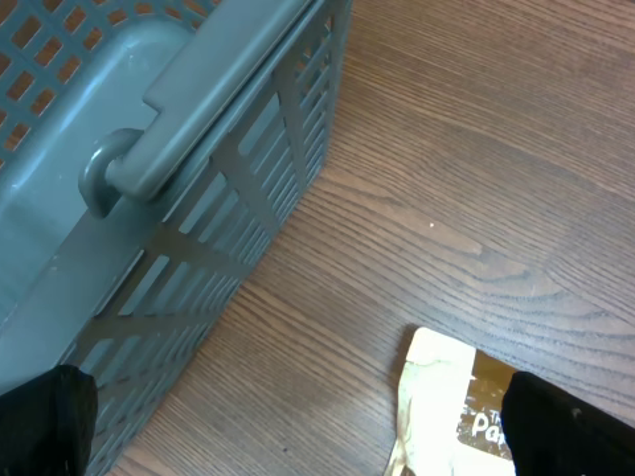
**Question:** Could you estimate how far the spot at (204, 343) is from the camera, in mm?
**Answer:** That's 354 mm.

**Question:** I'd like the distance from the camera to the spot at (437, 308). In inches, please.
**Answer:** Roughly 13.7 in.

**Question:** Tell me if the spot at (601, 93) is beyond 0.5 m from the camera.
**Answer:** No.

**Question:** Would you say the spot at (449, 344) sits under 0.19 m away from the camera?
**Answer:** No.

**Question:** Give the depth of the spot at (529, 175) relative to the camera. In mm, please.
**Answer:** The spot at (529, 175) sits about 365 mm away.

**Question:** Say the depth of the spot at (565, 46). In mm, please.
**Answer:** Somewhere near 386 mm.

